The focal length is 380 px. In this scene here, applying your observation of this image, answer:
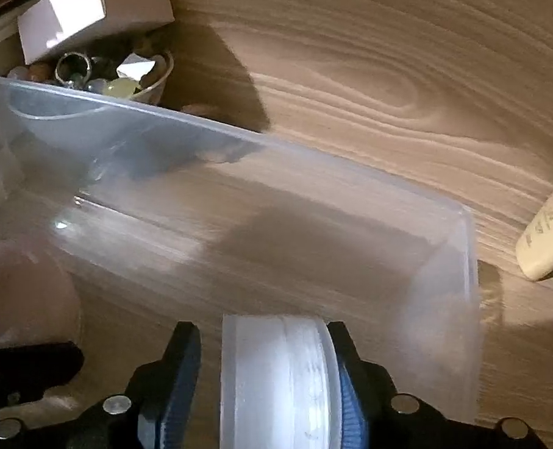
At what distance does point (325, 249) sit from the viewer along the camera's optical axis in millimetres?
171

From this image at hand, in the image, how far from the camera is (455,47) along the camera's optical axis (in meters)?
0.19

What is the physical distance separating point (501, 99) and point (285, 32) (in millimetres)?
141

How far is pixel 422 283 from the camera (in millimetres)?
151

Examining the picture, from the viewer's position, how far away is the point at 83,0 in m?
0.15

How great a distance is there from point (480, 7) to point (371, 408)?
0.681 feet

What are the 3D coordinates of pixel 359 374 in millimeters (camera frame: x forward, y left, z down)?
(89, -22, 38)

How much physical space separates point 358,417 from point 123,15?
0.21 meters

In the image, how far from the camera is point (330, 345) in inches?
4.01

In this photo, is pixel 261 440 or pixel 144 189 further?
pixel 144 189

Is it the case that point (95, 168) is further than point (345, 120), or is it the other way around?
point (345, 120)

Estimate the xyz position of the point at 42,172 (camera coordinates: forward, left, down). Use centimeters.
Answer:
(20.1, 14.5, -3.4)

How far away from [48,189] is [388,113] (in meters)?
0.22

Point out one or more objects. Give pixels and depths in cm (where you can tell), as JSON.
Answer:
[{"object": "clear plastic bin", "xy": [459, 226]}, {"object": "frosted white round jar", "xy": [276, 409], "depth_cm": 8.8}]

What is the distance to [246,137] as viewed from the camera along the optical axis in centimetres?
13.9

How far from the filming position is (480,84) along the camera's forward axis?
0.20 metres

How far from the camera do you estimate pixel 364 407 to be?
0.08 m

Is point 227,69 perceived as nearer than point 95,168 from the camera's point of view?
No
